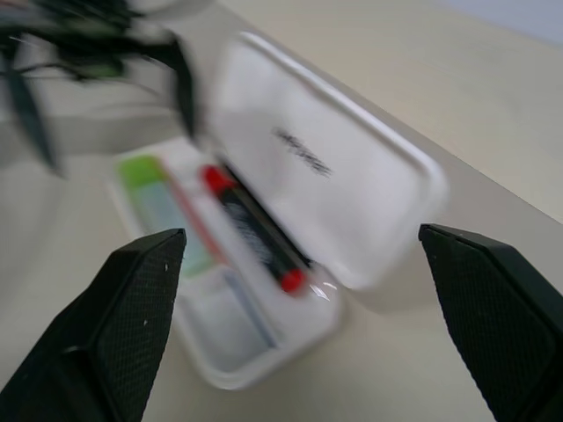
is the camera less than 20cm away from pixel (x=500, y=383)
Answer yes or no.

Yes.

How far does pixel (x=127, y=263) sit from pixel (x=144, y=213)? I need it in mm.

197mm.

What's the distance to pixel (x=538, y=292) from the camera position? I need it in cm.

6.2cm.

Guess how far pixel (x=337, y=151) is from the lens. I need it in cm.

19.9cm.

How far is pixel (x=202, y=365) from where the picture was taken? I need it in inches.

7.2in.

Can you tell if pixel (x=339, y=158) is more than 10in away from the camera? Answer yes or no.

No.

